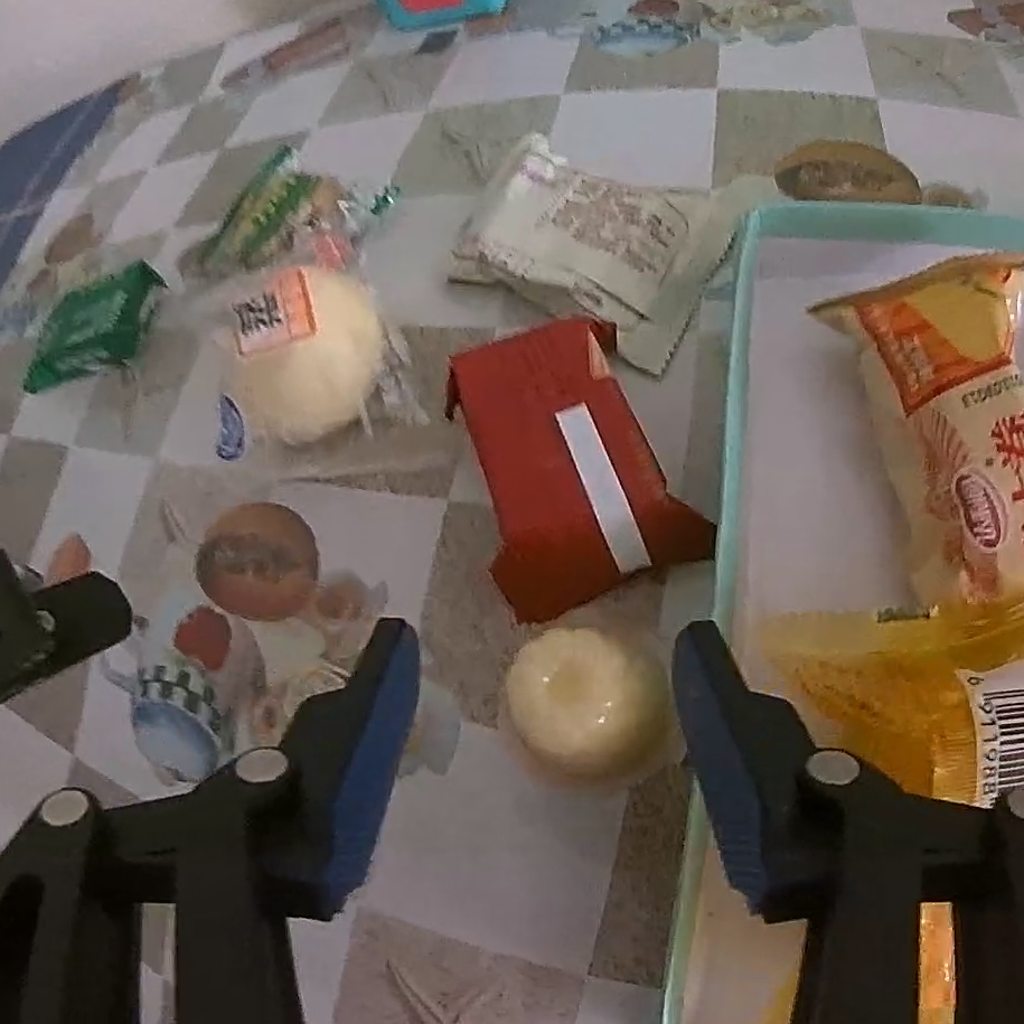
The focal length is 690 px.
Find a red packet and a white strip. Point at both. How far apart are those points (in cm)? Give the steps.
Red packet: at (585, 512), depth ≈ 16.3 cm
White strip: at (580, 430), depth ≈ 17.3 cm
Gap across the image ≈ 2.0 cm
Depth gap = 17.3 − 16.3 = 1.0 cm
Distance = √(gap across the image² + depth gap²) = √(2.0² + 1.0²) = 2.2 cm
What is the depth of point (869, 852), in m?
0.060
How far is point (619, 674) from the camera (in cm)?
13.9
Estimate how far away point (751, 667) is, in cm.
15.9
